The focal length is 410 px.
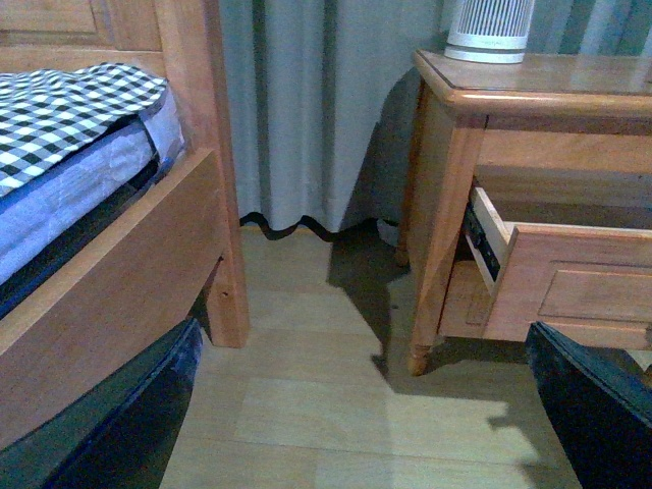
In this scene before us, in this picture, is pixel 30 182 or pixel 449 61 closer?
pixel 30 182

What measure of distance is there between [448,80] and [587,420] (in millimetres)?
490

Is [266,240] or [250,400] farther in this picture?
[266,240]

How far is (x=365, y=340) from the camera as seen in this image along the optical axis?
2.604 ft

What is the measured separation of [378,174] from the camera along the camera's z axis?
3.305 ft

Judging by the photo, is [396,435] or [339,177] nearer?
[396,435]

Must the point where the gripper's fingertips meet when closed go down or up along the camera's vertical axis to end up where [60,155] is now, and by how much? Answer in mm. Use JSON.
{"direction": "up", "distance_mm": 97}

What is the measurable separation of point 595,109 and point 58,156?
52.8 centimetres

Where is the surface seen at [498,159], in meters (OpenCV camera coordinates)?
(0.210, -0.110, 0.492)

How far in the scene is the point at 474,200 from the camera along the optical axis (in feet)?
1.644

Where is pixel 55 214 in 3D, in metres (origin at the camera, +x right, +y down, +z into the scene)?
(-0.210, -0.028, 0.314)

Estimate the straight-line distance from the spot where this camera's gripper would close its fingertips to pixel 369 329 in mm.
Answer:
736

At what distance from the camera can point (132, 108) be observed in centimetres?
40.9

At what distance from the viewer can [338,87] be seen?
2.829 feet

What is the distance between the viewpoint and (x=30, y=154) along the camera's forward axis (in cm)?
30.2

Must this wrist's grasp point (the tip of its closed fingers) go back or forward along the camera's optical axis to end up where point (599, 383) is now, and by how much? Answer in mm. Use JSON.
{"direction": "back", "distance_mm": 26}

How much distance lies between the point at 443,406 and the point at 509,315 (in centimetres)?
32.6

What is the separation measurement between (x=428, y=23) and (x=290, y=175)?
0.448 m

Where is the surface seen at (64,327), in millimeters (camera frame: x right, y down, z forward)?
(-178, 53, 276)

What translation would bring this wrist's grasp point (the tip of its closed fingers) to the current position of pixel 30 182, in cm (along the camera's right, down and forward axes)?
(-22.6, -7.1, 19.4)

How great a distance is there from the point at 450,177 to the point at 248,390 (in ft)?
1.547

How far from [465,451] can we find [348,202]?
24.65 inches

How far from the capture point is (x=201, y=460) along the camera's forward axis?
0.582 metres

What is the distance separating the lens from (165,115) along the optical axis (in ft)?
1.564

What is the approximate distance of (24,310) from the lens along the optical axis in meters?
0.258

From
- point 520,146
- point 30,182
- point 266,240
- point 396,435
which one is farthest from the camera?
point 266,240

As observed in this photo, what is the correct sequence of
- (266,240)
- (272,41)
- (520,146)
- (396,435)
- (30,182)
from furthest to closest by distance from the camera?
(266,240) > (272,41) > (396,435) > (520,146) > (30,182)
